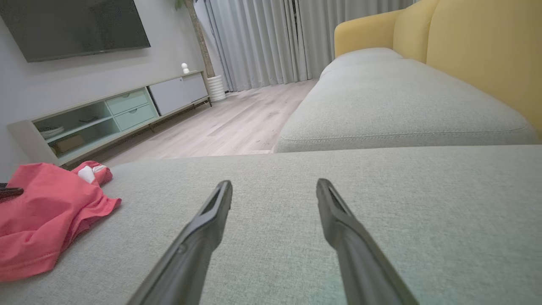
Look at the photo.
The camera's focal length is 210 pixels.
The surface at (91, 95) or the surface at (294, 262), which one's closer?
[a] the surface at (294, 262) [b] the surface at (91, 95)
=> a
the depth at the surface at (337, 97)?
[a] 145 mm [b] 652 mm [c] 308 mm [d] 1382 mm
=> b
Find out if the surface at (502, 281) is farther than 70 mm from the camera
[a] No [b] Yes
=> b
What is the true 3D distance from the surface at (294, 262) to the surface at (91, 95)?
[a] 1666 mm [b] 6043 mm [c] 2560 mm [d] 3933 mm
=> c
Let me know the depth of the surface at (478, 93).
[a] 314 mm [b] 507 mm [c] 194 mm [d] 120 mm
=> b
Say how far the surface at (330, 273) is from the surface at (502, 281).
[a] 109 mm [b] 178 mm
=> a
